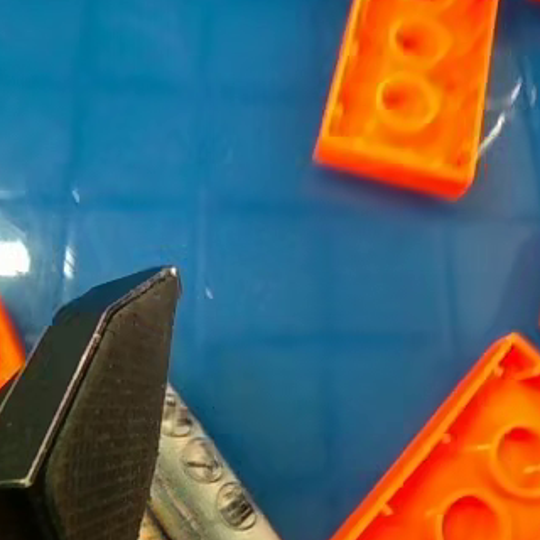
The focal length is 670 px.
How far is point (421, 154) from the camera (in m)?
0.147
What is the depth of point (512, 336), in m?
0.126
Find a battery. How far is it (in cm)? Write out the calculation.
Pixel: (199, 502)
Endpoints: (162, 527), (235, 476)
Size in the image = √((235 − 162)² + (527 − 476)²) = 89 px
Actual size ≈ 1.5 cm
Depth = focal length × actual size / size in the image = 670 × 1.5 / 89 = 11.3 cm
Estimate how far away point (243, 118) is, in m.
0.150
